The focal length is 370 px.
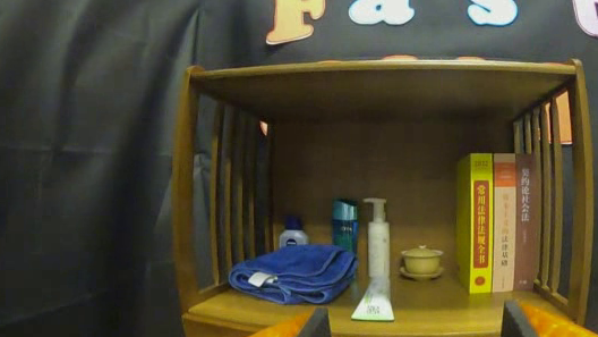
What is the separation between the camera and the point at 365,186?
2.722 ft

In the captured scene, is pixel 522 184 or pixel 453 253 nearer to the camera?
pixel 522 184

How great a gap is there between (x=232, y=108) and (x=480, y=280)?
0.59 m

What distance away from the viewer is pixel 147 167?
1.19 m

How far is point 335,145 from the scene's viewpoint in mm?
866

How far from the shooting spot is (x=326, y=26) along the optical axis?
4.318 feet

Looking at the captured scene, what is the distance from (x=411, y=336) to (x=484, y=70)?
426 millimetres

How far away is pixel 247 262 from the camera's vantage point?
2.181ft

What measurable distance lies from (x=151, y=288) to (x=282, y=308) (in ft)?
2.51

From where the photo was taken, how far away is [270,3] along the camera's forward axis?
1435mm

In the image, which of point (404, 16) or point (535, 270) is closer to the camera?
point (535, 270)

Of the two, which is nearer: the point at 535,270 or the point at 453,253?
the point at 535,270

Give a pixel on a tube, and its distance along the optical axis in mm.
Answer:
[374, 303], 545 mm

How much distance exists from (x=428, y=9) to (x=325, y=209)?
0.93 meters

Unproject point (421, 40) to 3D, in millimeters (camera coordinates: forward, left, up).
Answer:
(1175, -404, 519)

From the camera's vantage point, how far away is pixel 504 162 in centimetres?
57.9

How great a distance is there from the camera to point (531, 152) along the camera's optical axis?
0.60 m

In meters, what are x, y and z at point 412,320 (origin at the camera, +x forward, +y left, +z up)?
(0.479, -0.151, -0.255)
